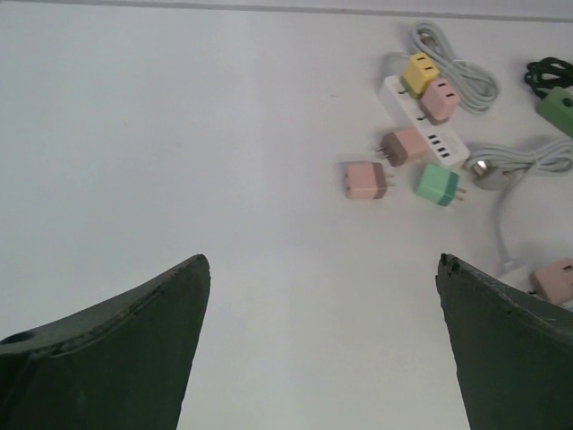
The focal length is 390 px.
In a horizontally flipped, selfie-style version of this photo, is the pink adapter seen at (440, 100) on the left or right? Left.
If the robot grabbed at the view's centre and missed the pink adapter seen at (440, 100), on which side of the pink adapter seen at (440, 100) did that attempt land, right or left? Left.
